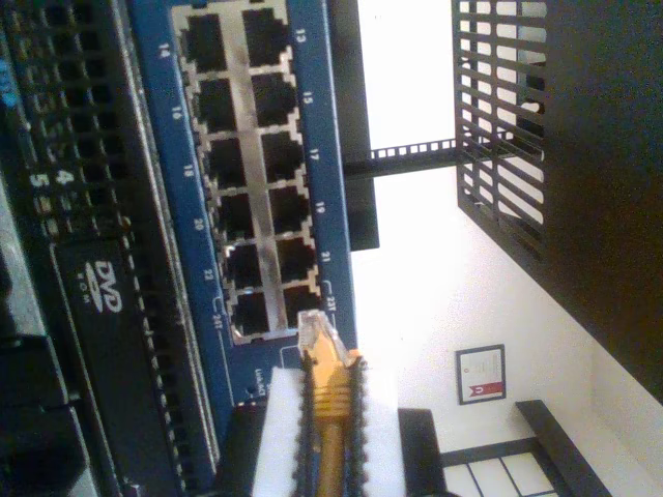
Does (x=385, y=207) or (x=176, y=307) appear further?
(x=385, y=207)

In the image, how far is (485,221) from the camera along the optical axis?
0.559m

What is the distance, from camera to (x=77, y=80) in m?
0.135

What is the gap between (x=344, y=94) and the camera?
9.013ft

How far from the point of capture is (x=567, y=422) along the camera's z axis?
4.077 m

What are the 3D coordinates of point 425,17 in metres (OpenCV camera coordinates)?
(0.400, -1.066, 2.949)

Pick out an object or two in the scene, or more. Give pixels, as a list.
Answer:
- cable (329, 413)

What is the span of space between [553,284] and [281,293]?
29.7 centimetres

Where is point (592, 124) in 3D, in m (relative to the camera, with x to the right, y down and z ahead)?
(0.136, -0.066, 0.343)

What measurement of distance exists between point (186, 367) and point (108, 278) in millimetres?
31

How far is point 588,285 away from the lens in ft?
1.224

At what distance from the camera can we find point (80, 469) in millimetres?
165

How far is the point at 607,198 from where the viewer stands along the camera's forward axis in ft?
1.107

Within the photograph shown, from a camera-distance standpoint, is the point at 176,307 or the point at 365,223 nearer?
the point at 176,307

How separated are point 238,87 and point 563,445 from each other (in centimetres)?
401.8

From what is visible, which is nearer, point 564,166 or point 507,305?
point 564,166

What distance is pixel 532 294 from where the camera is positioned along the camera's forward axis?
3.852 meters

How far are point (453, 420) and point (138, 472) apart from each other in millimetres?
4172
